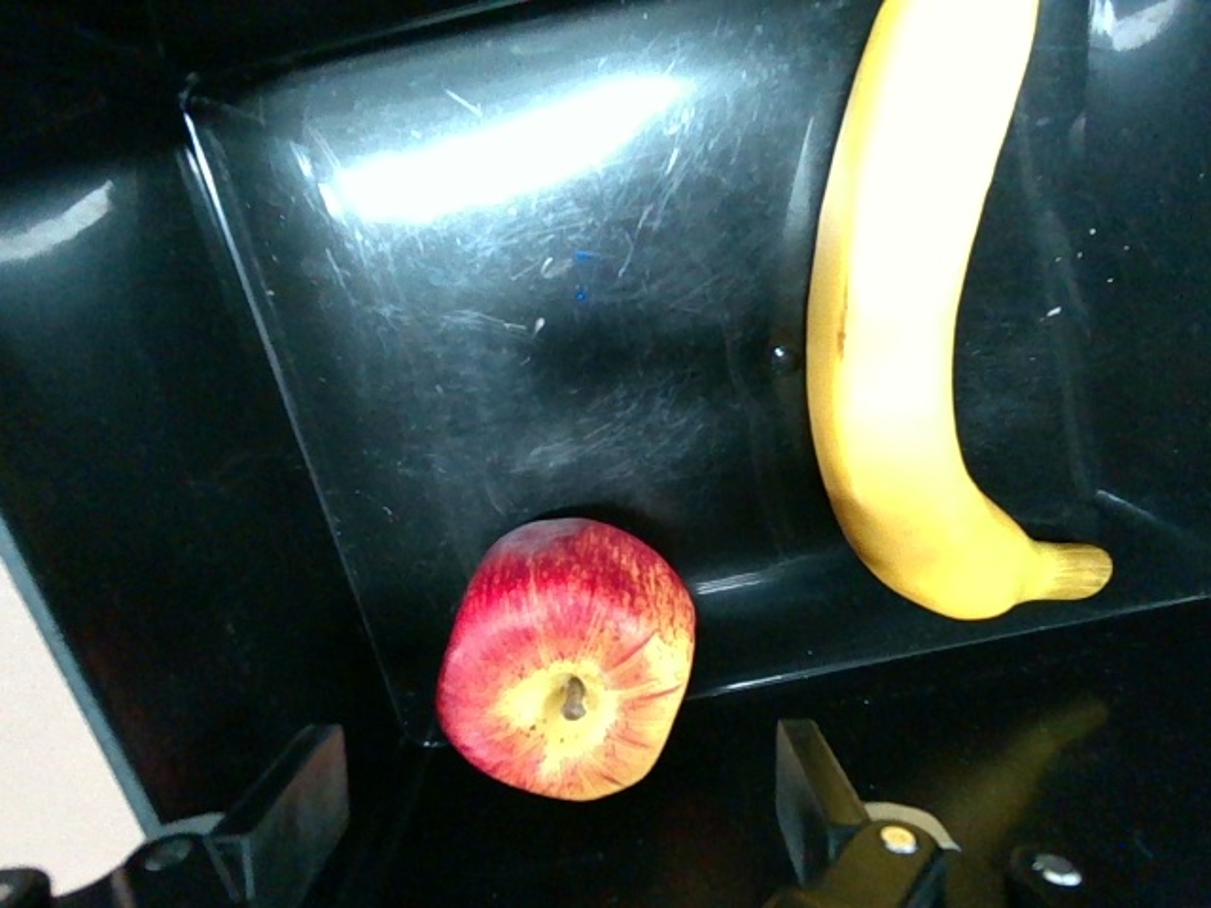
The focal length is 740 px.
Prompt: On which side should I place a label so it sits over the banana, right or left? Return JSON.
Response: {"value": "right"}

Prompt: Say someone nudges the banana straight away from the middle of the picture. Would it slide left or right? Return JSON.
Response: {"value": "right"}

